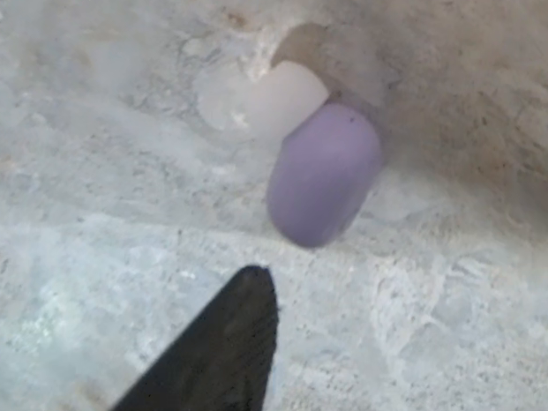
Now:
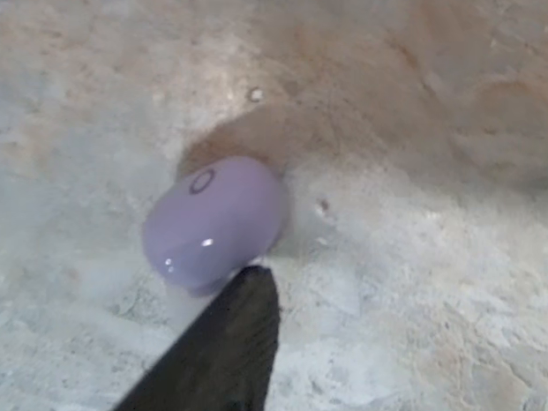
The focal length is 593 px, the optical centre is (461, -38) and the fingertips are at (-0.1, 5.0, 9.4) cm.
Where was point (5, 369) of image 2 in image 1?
[31, 170]
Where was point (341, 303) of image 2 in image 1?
[364, 93]
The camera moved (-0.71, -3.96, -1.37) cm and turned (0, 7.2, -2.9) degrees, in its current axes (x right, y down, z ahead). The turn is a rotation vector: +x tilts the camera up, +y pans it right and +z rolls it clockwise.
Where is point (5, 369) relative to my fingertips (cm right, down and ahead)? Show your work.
Match in image 1: (31, 170)
Lens distortion: small
Without the rotation = (31, 170) rotated by (0, -7.2, 2.9) degrees = (-107, 167)
Disparity in y = 167 - 369 = -202 px
Pixels from centre = 167 - (-38) = 205 px
Depth = (focal length * move down - pixels from centre * move ahead) / disparity = (593 * (-3.96) - 205 * (-1.37)) / (-202) = (-2348.28 - (-280.85)) / (-202) = -2067.43 / (-202) = 10.2 cm
Right of the camera ~ -7.9 cm
Down from the camera ~ 6.5 cm
Offset = (right, down, depth) - fingertips = (-7.9, 6.5, 10.2) - (-0.1, 5.0, 9.4) = (-7.8, 1.5, 0.8) cm
Would the fingertips close on that exact spot? no
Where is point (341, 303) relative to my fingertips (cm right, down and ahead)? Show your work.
Match in image 1: (364, 93)
Lens distortion: small
Without the rotation = (364, 93) rotated by (0, -7.2, 2.9) degrees = (279, 90)
Disparity in y = 90 - 303 = -213 px
Pixels from centre = 90 - (-38) = 128 px
Depth = (focal length * move down - pixels from centre * move ahead) / disparity = (593 * (-3.96) - 128 * (-1.37)) / (-213) = (-2348.28 - (-175.36)) / (-213) = -2172.92 / (-213) = 10.2 cm
Right of the camera ~ -2.0 cm
Down from the camera ~ 5.5 cm
Offset = (right, down, depth) - fingertips = (-2.0, 5.5, 10.2) - (-0.1, 5.0, 9.4) = (-1.9, 0.5, 0.8) cm
Would the fingertips close on that exact spot? maybe
